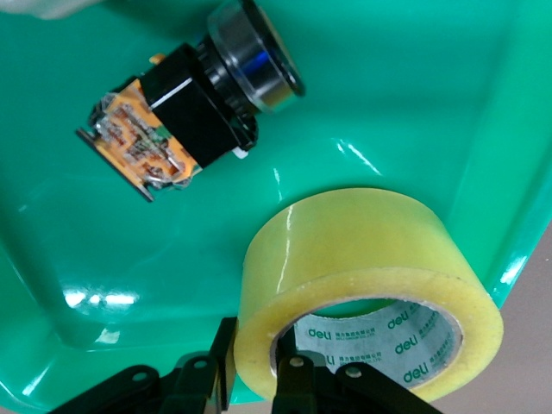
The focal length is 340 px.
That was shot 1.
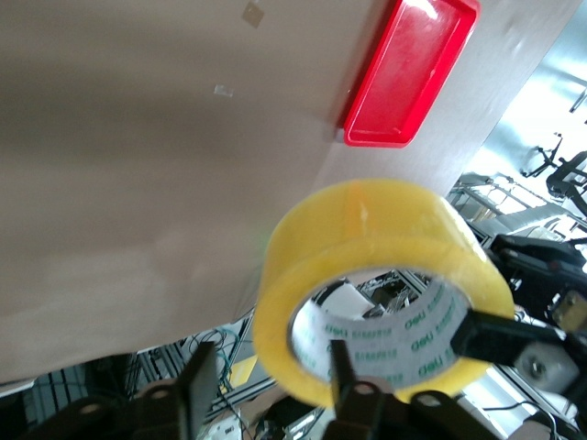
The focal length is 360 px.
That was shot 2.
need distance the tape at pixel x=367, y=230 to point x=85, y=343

Approx. 72.7 centimeters

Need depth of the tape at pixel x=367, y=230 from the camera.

Approx. 19.5 centimeters

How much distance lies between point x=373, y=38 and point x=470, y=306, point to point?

Approx. 58.7 centimeters

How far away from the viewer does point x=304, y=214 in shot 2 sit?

Approx. 23.5 centimeters

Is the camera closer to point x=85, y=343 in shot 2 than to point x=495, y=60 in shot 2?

Yes

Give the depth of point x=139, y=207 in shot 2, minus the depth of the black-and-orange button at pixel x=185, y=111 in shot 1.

48.5 centimeters

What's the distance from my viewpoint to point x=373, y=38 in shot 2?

Approx. 64.9 centimeters

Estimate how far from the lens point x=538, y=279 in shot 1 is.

Approx. 19.6 centimeters

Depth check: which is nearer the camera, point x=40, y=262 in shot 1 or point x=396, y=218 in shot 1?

Point x=396, y=218 in shot 1

